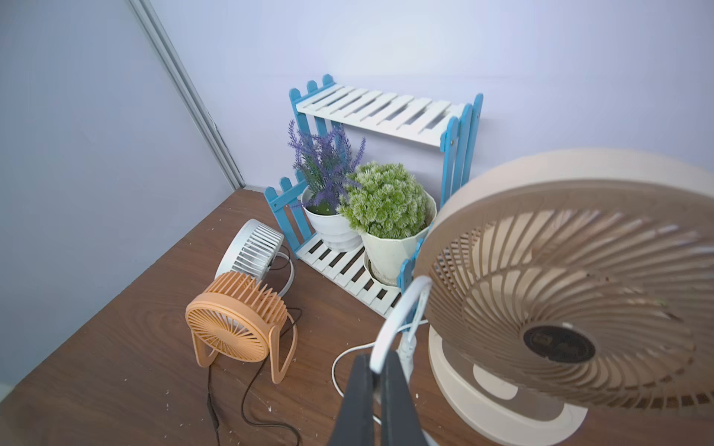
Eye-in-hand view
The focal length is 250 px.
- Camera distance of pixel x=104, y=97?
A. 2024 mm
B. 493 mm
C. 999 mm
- B
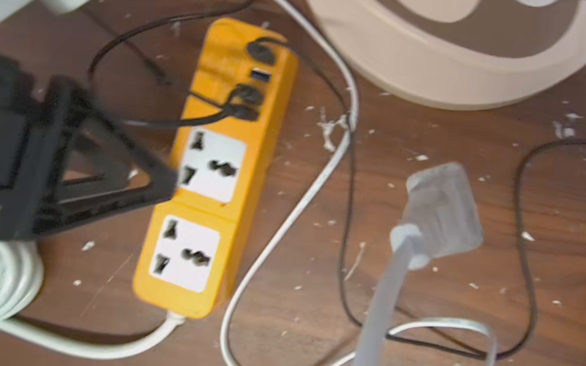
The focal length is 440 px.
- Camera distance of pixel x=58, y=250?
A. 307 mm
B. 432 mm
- A
